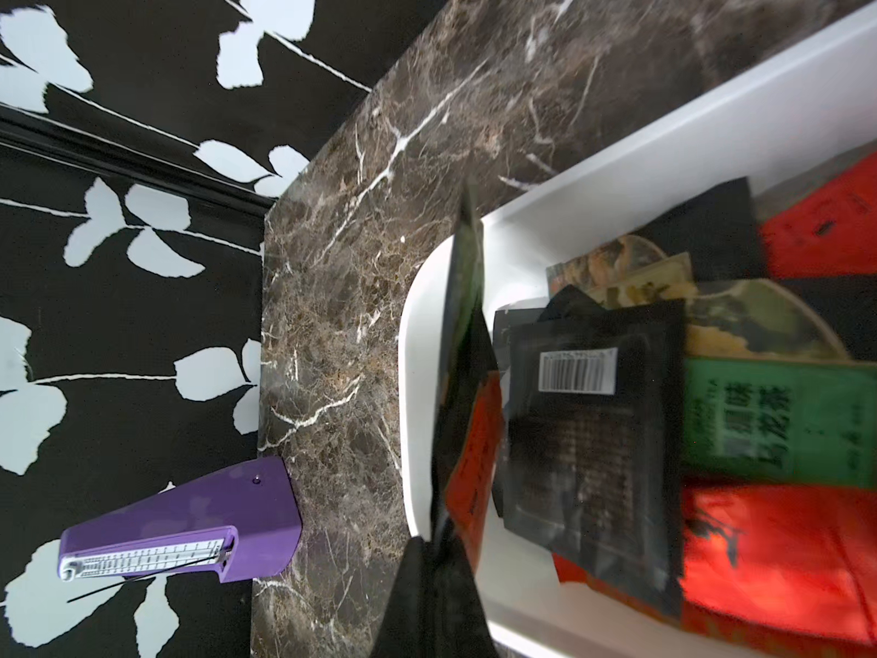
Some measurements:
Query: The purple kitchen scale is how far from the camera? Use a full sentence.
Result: Seen from the camera, the purple kitchen scale lies at a depth of 15.2 inches.
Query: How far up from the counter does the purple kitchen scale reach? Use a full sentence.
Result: The purple kitchen scale stands 7.4 inches high.
